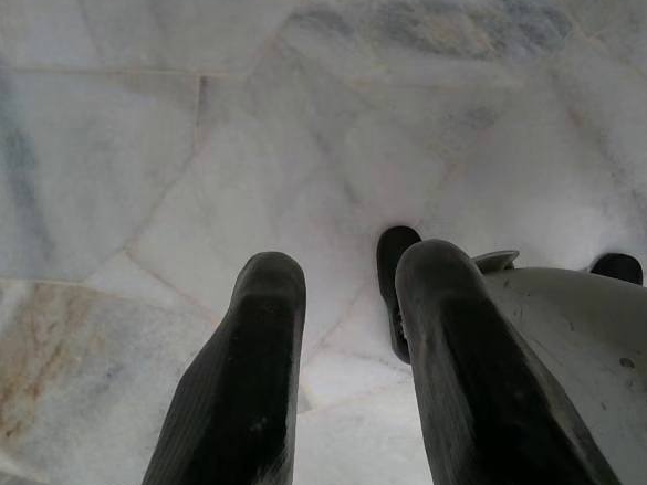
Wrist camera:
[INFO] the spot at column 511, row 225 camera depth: 63.5 cm
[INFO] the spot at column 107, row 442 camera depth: 68.1 cm
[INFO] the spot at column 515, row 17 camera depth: 63.6 cm
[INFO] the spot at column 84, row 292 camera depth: 67.4 cm
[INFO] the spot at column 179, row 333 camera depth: 66.7 cm
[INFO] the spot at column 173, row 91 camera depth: 66.5 cm
